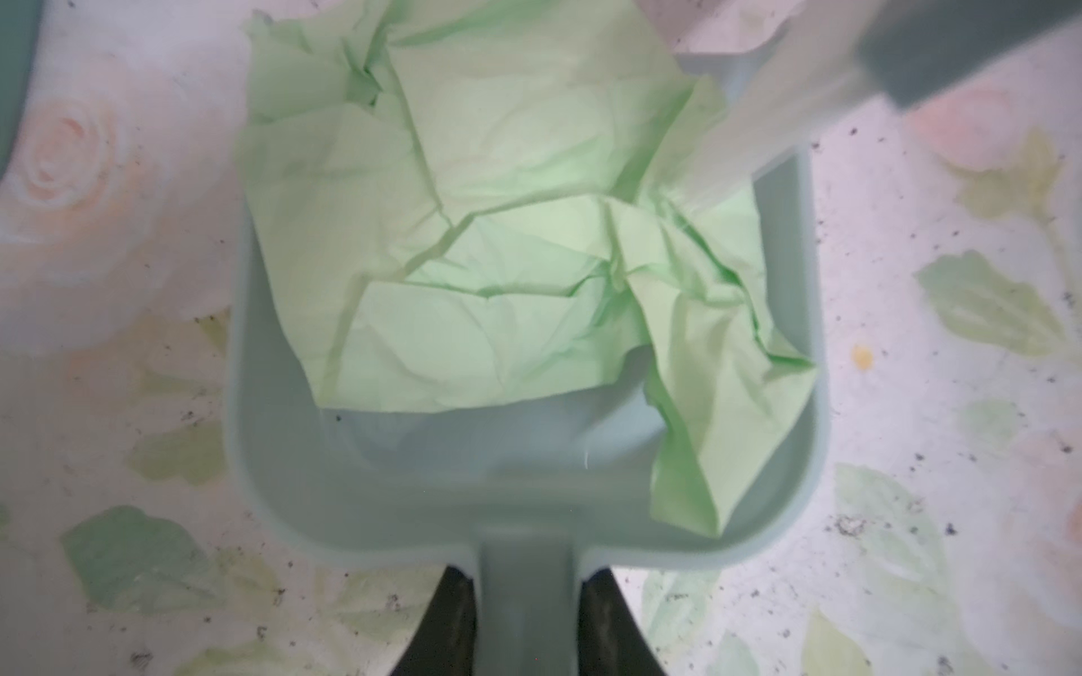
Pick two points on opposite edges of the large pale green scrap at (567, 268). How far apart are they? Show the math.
Physical size: about 10.2 cm
Edges: (266, 268), (765, 268)
Size in the image = 765 - 266 = 499 px
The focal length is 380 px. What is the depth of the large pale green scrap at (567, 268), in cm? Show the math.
Distance = focal length * physical size / size in the image = 380 * 10.2 / 499 = 7.8 cm
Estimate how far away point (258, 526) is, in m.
0.122
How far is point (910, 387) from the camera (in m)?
0.127
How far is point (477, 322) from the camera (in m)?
0.076
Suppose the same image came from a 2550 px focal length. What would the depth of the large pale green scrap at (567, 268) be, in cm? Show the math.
Distance = focal length * physical size / size in the image = 2550 * 10.2 / 499 = 52.1 cm
